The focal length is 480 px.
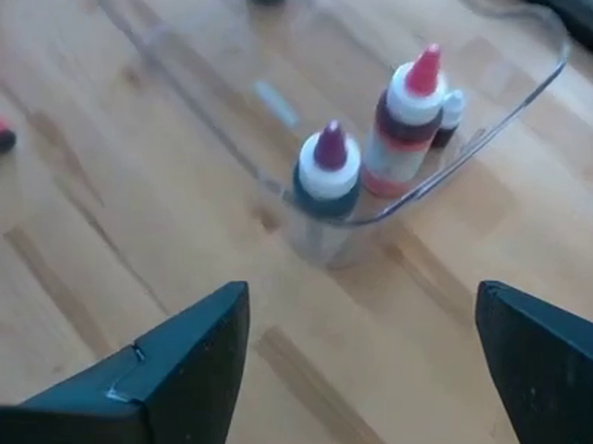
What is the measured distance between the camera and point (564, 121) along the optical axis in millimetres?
339

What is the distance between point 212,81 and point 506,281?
24.3 cm

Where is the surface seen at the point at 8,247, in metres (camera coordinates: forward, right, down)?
(0.304, -0.176, 0.016)

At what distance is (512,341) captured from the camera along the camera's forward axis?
3.43 inches

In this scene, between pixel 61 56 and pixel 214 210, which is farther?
pixel 61 56

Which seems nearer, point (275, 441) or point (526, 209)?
point (275, 441)

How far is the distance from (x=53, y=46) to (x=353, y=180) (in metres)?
0.271

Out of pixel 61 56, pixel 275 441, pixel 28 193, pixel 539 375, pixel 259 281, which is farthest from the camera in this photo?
pixel 61 56

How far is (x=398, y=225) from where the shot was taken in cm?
30.9

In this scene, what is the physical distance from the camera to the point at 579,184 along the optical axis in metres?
0.320

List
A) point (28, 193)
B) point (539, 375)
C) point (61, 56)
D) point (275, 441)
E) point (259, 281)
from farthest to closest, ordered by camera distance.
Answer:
point (61, 56) > point (28, 193) > point (259, 281) > point (275, 441) > point (539, 375)

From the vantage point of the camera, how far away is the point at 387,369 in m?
0.276

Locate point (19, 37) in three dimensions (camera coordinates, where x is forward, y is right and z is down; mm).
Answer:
(362, -201, -135)

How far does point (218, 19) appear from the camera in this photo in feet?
1.214

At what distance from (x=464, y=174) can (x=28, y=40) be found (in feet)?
1.073

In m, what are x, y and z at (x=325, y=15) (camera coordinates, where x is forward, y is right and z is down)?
(0.372, 0.023, -0.160)

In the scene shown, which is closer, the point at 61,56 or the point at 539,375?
the point at 539,375

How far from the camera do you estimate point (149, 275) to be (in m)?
0.297

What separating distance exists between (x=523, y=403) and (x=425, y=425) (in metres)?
0.200

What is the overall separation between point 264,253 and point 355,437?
119 mm

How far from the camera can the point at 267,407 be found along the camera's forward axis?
26.9 centimetres

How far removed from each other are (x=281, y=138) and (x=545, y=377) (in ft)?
0.896

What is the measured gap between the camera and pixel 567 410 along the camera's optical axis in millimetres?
72
